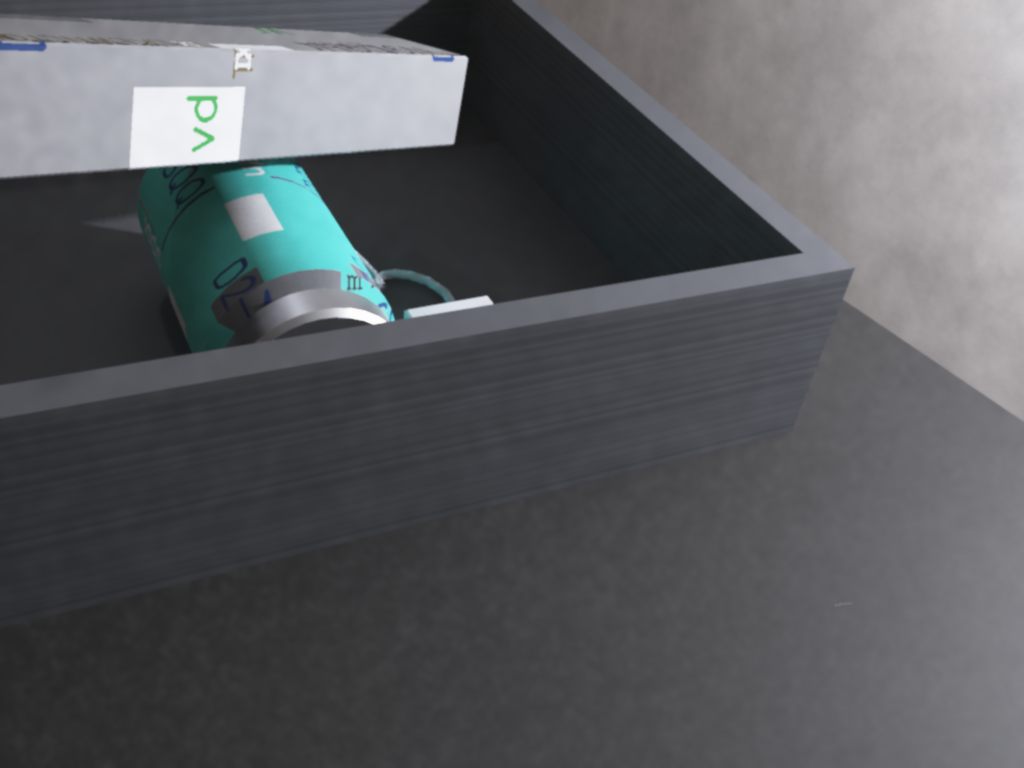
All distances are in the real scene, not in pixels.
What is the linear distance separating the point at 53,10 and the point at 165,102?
204 millimetres

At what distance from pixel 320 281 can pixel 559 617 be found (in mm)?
128

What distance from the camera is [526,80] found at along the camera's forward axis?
539mm

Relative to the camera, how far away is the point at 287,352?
301mm

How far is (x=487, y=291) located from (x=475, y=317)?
0.142m

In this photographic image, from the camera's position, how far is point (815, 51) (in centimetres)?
87.2

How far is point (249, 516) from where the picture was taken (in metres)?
0.324

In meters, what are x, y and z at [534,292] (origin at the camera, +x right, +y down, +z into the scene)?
(0.010, -0.039, 0.471)

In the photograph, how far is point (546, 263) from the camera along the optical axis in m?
0.491

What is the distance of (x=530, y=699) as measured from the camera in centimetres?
31.4

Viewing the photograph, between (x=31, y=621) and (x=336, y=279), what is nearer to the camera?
(x=31, y=621)

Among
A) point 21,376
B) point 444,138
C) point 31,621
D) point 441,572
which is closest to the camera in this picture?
point 31,621

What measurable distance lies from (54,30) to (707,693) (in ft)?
0.874

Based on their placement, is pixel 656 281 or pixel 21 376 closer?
pixel 656 281

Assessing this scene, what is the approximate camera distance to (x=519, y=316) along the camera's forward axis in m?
0.329

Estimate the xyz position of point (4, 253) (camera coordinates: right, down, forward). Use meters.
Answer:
(-0.202, -0.052, 0.442)

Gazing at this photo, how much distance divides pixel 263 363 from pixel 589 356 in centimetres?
10.4

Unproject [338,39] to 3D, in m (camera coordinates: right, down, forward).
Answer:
(-0.065, -0.130, 0.417)

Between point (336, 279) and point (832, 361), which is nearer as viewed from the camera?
point (336, 279)

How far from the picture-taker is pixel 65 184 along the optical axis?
0.488 m

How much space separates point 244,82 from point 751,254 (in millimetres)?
188

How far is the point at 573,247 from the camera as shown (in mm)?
504

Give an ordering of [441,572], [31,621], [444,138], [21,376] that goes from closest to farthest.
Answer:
1. [31,621]
2. [441,572]
3. [21,376]
4. [444,138]
